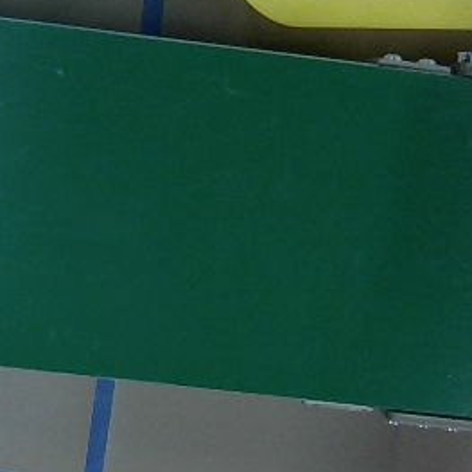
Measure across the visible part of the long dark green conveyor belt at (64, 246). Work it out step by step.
Actual span ≈ 14.6 cm
Endpoints: (50, 368), (89, 31)
Apparent span = √((89 - 50)² + (368 - 31)²) = 339 px
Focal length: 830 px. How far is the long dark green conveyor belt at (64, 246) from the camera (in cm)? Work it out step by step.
Depth = focal length × actual span / apparent span = 830 × 14.6 / 339 = 35.7 cm
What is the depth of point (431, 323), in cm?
37.5
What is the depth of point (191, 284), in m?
0.369
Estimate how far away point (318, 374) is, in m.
0.379
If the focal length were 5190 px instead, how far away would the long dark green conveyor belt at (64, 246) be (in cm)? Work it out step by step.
Depth = focal length × actual span / apparent span = 5190 × 14.6 / 339 = 223.5 cm
